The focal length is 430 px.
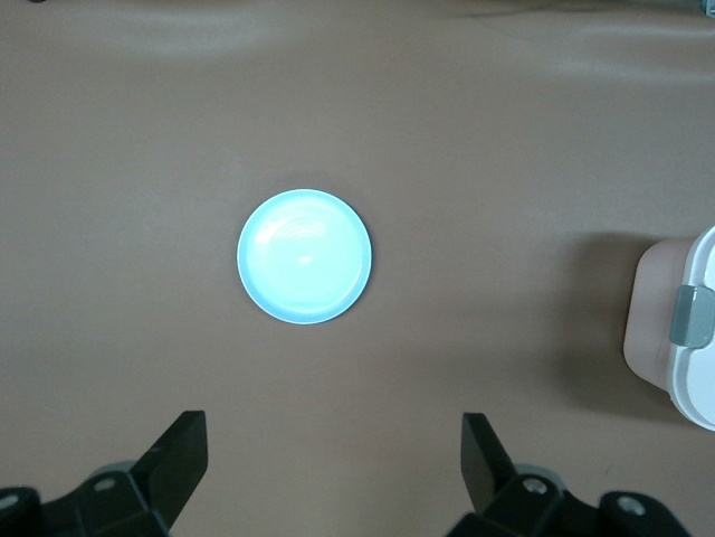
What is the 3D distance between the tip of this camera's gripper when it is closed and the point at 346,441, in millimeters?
495

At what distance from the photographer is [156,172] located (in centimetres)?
61.8

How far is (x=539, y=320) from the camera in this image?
612 mm

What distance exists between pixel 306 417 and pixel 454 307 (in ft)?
0.87

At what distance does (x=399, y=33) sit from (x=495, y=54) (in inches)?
5.41

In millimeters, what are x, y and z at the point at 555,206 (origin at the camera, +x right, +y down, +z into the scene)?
(274, -94, 606)

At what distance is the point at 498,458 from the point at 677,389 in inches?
18.41

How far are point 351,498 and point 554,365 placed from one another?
35.1 cm

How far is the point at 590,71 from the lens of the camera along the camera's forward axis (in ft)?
1.96

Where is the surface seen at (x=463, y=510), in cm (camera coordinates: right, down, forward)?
(14.8, 34.5, 62.5)

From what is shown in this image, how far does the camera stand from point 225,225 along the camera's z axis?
619mm

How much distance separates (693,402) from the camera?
45.9cm

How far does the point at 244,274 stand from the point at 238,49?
0.32 metres

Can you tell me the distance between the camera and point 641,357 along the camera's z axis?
1.809 feet

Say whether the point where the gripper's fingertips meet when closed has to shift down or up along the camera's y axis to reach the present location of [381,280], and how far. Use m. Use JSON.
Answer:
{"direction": "up", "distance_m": 0.052}

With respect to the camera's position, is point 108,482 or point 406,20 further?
point 406,20

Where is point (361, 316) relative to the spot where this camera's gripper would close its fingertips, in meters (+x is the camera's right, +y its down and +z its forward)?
(0.011, -0.001, 0.454)

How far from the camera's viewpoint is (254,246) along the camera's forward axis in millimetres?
613

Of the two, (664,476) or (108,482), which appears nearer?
(108,482)

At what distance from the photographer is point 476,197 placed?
60.8 centimetres

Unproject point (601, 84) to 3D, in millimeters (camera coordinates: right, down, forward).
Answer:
(335, -263, 598)

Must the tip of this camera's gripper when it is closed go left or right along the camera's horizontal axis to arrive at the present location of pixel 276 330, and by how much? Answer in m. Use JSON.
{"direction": "left", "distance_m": 0.111}

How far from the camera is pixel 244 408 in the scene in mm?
627

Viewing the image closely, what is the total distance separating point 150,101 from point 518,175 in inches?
21.02

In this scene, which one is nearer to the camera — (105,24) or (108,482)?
(108,482)
